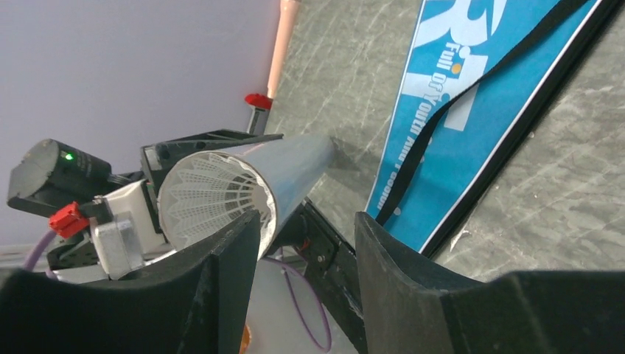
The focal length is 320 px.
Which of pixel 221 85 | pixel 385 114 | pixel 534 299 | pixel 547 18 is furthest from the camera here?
pixel 221 85

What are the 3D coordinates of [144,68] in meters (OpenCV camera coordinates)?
(-0.329, -0.202, 0.601)

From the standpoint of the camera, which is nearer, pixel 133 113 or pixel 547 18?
pixel 547 18

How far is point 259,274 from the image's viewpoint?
749 mm

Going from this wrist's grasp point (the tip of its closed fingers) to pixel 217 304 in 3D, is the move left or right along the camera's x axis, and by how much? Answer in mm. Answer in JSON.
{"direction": "left", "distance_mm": 22}

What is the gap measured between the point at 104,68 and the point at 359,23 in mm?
455

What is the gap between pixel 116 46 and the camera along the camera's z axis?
22.06 inches

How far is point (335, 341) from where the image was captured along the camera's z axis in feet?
1.734

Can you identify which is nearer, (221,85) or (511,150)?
(511,150)

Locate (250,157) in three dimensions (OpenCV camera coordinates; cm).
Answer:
(-3.8, -1.0, 17.9)

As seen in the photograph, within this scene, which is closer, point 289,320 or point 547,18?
point 547,18

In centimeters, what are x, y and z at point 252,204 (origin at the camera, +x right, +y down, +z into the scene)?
(-4.3, 1.9, 21.1)

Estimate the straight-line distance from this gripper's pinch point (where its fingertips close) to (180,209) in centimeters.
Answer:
7.9

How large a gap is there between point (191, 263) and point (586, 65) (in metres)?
0.357

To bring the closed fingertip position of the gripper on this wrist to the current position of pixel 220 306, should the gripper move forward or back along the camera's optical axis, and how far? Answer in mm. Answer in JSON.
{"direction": "back", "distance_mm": 59}

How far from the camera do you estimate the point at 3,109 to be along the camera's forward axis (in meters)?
0.520

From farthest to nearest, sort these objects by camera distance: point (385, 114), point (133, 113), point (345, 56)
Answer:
1. point (133, 113)
2. point (345, 56)
3. point (385, 114)

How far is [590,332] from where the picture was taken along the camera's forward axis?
0.096 ft

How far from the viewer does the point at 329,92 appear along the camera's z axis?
1.859 ft

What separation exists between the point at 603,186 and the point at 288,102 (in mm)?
531

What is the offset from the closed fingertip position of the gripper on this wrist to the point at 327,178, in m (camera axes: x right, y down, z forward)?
(0.022, -0.014, 0.414)

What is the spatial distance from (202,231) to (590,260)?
0.321m

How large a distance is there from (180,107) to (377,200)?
0.471m

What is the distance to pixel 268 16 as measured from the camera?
67.5cm

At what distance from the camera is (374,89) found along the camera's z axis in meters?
0.480

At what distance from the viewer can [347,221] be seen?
52.1 centimetres

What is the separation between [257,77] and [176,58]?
17.6 cm
